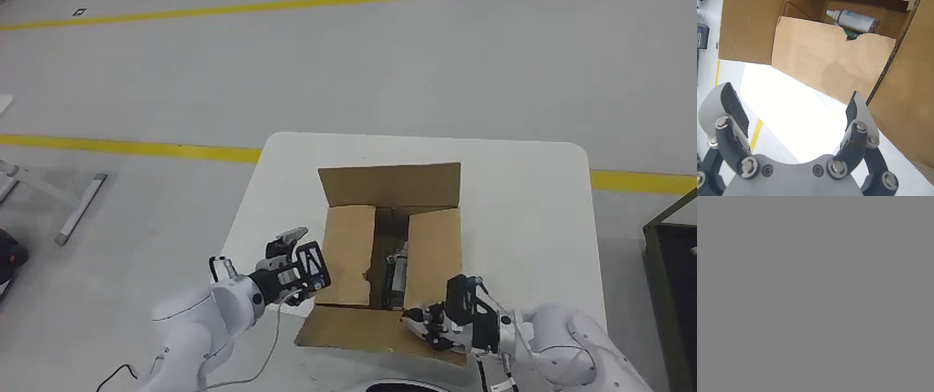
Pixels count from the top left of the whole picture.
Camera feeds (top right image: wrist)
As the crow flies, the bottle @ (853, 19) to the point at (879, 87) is 8.3 inches.
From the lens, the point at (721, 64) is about 72.9 inches away.
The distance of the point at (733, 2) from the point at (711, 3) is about 112.0 inches.
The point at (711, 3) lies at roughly 67.3 inches from the camera.
